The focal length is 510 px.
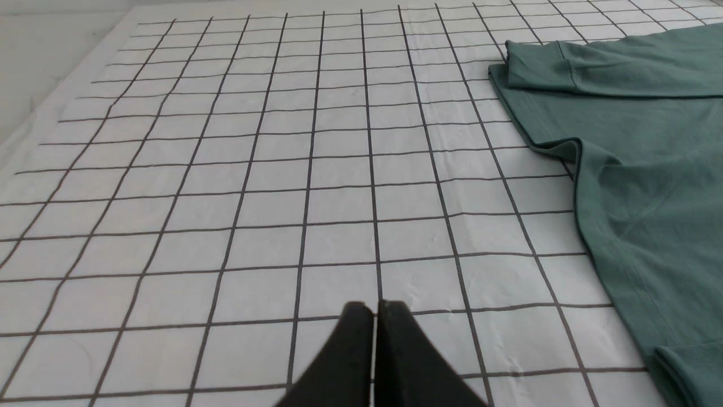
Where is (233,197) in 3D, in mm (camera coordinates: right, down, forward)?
(-94, -9, 366)

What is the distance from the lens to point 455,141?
424 millimetres

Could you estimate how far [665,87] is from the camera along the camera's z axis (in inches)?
18.17

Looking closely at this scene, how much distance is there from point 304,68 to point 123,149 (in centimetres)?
20.2

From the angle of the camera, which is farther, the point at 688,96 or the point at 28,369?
the point at 688,96

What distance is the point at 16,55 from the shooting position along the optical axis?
1.819ft

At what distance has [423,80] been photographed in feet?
1.667

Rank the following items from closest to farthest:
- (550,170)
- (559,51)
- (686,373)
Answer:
(686,373), (550,170), (559,51)

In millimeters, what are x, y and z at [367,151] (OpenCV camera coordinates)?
(2, -48, 412)

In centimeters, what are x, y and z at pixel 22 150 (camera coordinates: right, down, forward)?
(-27.4, -4.8, 40.9)

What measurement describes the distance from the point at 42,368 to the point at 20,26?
21.10 inches

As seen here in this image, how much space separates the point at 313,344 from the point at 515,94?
310mm

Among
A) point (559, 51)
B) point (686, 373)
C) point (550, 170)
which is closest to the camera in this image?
point (686, 373)

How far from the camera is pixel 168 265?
12.41 inches

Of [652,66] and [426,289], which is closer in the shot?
[426,289]

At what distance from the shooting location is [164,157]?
1.325ft

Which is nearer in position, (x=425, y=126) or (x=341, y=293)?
(x=341, y=293)

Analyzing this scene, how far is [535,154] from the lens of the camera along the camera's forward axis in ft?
1.332

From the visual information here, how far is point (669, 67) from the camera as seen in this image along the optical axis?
1.634ft

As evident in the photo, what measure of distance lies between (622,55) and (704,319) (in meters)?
0.346

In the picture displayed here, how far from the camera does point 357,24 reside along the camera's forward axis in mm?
625

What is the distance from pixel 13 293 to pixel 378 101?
318 mm

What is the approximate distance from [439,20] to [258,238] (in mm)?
425
